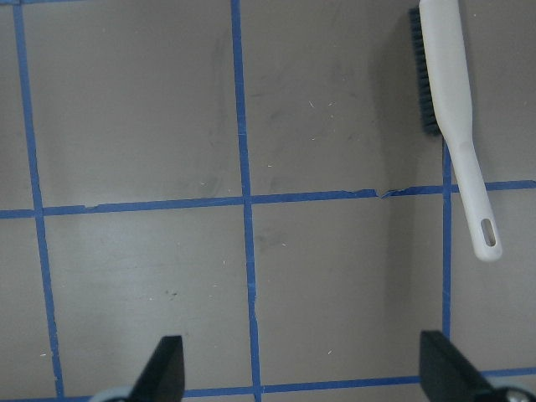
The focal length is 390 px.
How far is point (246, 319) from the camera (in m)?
0.476
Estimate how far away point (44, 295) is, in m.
0.467
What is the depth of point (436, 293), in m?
0.476
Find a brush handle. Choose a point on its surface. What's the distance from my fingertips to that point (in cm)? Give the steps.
Where the fingertips would meet: pixel (298, 342), depth ≈ 16.0 cm
Brush handle: pixel (487, 244), depth ≈ 38.1 cm
Forward = object depth − fingertip depth = 38.1 − 16.0 = 22.1 cm
Right of the fingertips ≈ 20.2 cm
Down from the fingertips ≈ -1.6 cm
Total distance = √(forward² + right² + down²) = √(22.1² + 20.2² + (-1.6)²) = 30.0 cm
